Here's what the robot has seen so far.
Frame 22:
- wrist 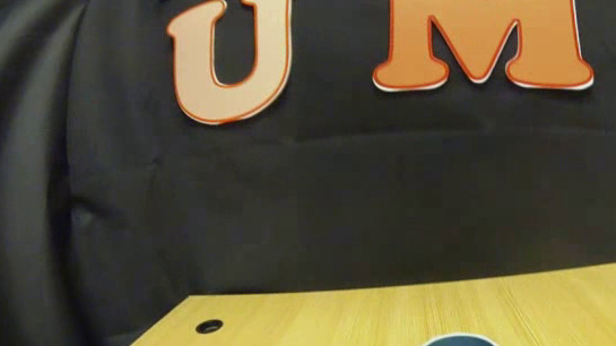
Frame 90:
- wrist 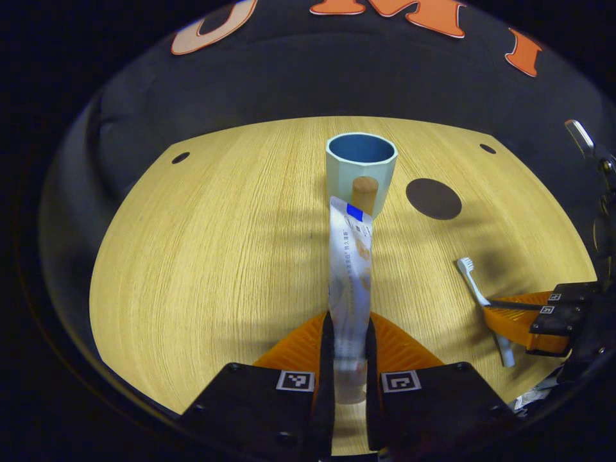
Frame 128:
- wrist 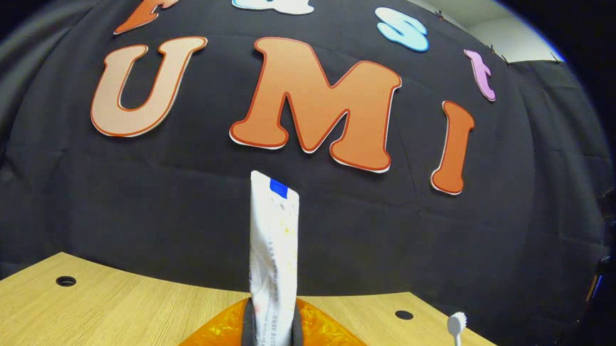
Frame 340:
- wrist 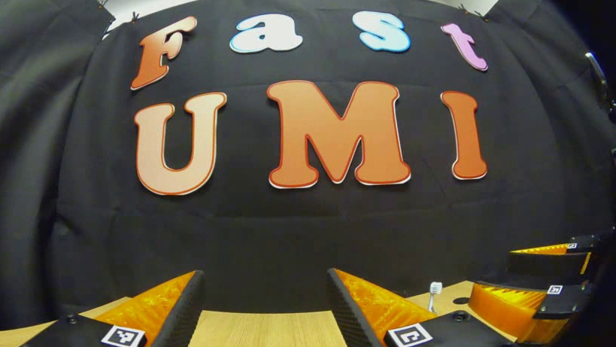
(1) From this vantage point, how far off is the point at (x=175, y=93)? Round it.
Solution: 50 centimetres.
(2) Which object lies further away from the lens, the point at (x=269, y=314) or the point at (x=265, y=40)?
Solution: The point at (x=265, y=40).
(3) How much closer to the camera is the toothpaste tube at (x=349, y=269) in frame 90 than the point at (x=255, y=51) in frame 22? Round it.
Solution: 60 centimetres.
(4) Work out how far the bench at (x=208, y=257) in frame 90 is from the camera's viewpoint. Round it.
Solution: 27 centimetres.
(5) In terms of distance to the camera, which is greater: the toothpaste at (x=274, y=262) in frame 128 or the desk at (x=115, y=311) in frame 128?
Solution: The desk.
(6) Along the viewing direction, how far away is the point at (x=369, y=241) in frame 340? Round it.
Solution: 47 centimetres.
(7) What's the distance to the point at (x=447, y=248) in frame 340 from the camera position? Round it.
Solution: 48 centimetres.
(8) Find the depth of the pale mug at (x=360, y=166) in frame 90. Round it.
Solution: 18 centimetres.
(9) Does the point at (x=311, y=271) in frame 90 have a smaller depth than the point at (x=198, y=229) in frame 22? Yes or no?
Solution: Yes.
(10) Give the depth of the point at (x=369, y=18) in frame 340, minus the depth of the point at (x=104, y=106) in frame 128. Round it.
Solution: 23 centimetres.
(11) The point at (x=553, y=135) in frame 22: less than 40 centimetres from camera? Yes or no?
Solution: No.
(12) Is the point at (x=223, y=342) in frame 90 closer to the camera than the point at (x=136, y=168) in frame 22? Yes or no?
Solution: Yes.
